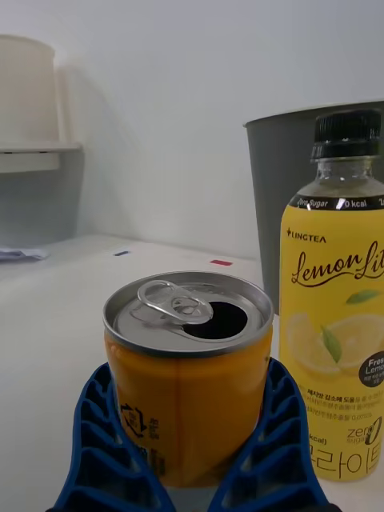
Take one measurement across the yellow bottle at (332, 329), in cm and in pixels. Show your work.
True size ≈ 20.3 cm
Edge pixels: (332, 114), (332, 479)
Size in the image = 479 − 114 = 365 px
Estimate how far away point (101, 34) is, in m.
0.734
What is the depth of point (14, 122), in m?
0.788
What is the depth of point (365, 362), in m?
0.159
